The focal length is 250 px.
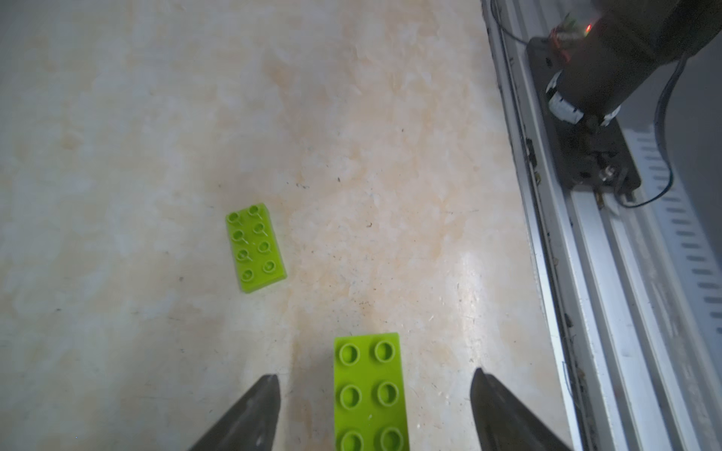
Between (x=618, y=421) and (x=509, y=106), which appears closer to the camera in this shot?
(x=618, y=421)

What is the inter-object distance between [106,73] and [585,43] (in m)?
0.463

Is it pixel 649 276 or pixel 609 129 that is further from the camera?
pixel 609 129

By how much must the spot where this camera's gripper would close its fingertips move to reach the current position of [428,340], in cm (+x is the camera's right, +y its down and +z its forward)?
(4.1, 1.7, 8.5)

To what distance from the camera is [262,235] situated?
7.54 inches

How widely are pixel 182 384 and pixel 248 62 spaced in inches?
11.52

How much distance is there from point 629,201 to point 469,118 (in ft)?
0.532

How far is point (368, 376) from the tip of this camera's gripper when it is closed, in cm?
1.4

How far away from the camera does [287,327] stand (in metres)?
0.178

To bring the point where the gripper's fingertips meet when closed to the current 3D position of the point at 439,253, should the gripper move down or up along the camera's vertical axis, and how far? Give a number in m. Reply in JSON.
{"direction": "up", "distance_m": 0.039}

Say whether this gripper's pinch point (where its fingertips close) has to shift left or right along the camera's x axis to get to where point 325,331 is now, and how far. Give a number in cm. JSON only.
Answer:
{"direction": "left", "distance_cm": 3.2}

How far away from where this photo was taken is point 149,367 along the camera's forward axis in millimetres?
166

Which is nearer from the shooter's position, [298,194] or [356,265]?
[356,265]

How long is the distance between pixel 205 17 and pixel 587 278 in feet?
1.563

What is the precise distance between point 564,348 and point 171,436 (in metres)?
0.266

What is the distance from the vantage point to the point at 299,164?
230 mm

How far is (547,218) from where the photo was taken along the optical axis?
224mm

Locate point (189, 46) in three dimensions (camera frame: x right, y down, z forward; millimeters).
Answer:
(-202, -202, 282)

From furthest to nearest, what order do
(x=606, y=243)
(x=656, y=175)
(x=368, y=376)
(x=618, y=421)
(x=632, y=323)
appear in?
(x=656, y=175) → (x=606, y=243) → (x=632, y=323) → (x=618, y=421) → (x=368, y=376)

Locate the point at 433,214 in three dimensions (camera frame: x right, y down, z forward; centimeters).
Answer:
(5.5, -2.0, 21.9)

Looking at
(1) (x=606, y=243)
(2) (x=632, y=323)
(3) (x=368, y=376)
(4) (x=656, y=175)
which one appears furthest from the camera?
(4) (x=656, y=175)

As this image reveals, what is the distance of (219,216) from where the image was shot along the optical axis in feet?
0.682

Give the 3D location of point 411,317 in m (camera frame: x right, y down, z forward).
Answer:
(0.031, 0.054, 0.185)

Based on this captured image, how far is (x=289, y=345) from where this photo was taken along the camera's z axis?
6.84 inches

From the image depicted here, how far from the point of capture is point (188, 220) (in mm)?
205

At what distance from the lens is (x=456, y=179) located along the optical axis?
23.4 centimetres

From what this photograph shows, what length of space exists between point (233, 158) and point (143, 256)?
10.2 centimetres
